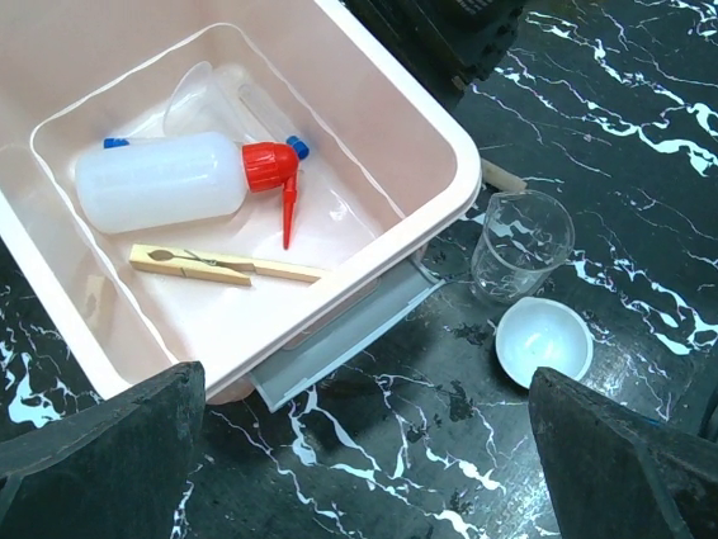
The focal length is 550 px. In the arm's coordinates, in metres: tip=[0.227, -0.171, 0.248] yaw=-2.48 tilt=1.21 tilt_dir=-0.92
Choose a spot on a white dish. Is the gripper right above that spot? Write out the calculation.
White dish: pixel (543, 337)
Spot straight below the gripper: (363, 449)
Error right in the picture ~ 0.124 m
Error up in the picture ~ 0.072 m
Picture right, in the arm's axes = (cos(yaw), sin(yaw)) = (cos(-2.48), sin(-2.48)) = (-0.789, -0.614)
Picture up, in the arm's axes = (-sin(yaw), cos(yaw)) = (0.614, -0.789)
Move = error right * picture right + error up * picture up = 0.124 * (-0.789, -0.614) + 0.072 * (0.614, -0.789) = (-0.054, -0.133) m
New position = tip + move = (0.227, -0.171) + (-0.054, -0.133) = (0.173, -0.304) m
Length of the move = sqrt((-0.054)**2 + (-0.133)**2) = 0.144 m
Lined up (within 0.02 m)? 0.144 >= 0.02, so no
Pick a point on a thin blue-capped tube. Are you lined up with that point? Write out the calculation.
Thin blue-capped tube: pixel (270, 117)
Spot straight below the gripper: (363, 449)
Error right in the picture ~ -0.076 m
Error up in the picture ~ 0.258 m
Picture right, in the arm's axes = (cos(yaw), sin(yaw)) = (cos(-2.48), sin(-2.48)) = (-0.789, -0.614)
Picture up, in the arm's axes = (-sin(yaw), cos(yaw)) = (0.614, -0.789)
Move = error right * picture right + error up * picture up = -0.076 * (-0.789, -0.614) + 0.258 * (0.614, -0.789) = (0.218, -0.157) m
New position = tip + move = (0.227, -0.171) + (0.218, -0.157) = (0.445, -0.328) m
Length of the move = sqrt(0.218**2 + (-0.157)**2) = 0.269 m
Lined up (within 0.02 m)? 0.269 >= 0.02, so no
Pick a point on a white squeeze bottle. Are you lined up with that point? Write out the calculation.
White squeeze bottle: pixel (156, 184)
Spot straight below the gripper: (363, 449)
Error right in the picture ~ -0.143 m
Error up in the picture ~ 0.171 m
Picture right, in the arm's axes = (cos(yaw), sin(yaw)) = (cos(-2.48), sin(-2.48)) = (-0.789, -0.614)
Picture up, in the arm's axes = (-sin(yaw), cos(yaw)) = (0.614, -0.789)
Move = error right * picture right + error up * picture up = -0.143 * (-0.789, -0.614) + 0.171 * (0.614, -0.789) = (0.218, -0.047) m
New position = tip + move = (0.227, -0.171) + (0.218, -0.047) = (0.445, -0.218) m
Length of the move = sqrt(0.218**2 + (-0.047)**2) = 0.223 m
Lined up (within 0.02 m)? 0.223 >= 0.02, so no
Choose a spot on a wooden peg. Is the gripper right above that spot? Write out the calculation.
Wooden peg: pixel (220, 264)
Spot straight below the gripper: (363, 449)
Error right in the picture ~ -0.105 m
Error up in the picture ~ 0.129 m
Picture right, in the arm's axes = (cos(yaw), sin(yaw)) = (cos(-2.48), sin(-2.48)) = (-0.789, -0.614)
Picture up, in the arm's axes = (-sin(yaw), cos(yaw)) = (0.614, -0.789)
Move = error right * picture right + error up * picture up = -0.105 * (-0.789, -0.614) + 0.129 * (0.614, -0.789) = (0.162, -0.037) m
New position = tip + move = (0.227, -0.171) + (0.162, -0.037) = (0.389, -0.208) m
Length of the move = sqrt(0.162**2 + (-0.037)**2) = 0.166 m
Lined up (within 0.02 m)? 0.166 >= 0.02, so no
